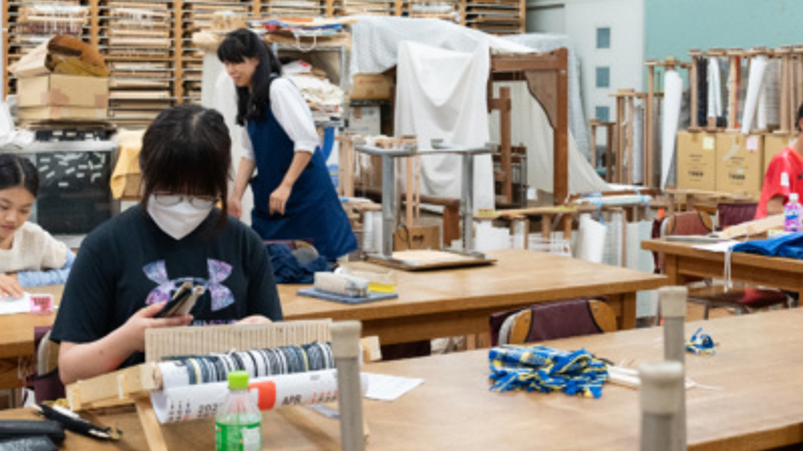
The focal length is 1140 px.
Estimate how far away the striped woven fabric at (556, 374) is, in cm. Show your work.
Opposite edges: (488, 365), (608, 373)
True size ≈ 26.1 cm
Apparent size = √((608 - 488)² + (373 - 365)²) = 120 px
Depth = focal length × true size / apparent size = 1140 × 26.1 / 120 = 247.9 cm
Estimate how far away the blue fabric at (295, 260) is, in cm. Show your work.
Opposite edges: (270, 263), (332, 263)
True size ≈ 21.0 cm
Apparent size = 332 - 270 = 62 px
Depth = focal length × true size / apparent size = 1140 × 21.0 / 62 = 386.1 cm
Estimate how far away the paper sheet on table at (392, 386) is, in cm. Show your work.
Opposite edges: (361, 375), (423, 381)
True size ≈ 13.6 cm
Apparent size = √((423 - 361)² + (381 - 375)²) = 62 px
Depth = focal length × true size / apparent size = 1140 × 13.6 / 62 = 250.1 cm
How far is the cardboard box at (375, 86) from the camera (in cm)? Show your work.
Opposite edges: (351, 86), (395, 85)
True size ≈ 28.2 cm
Apparent size = √((395 - 351)² + (86 - 85)²) = 44 px
Depth = focal length × true size / apparent size = 1140 × 28.2 / 44 = 730.6 cm
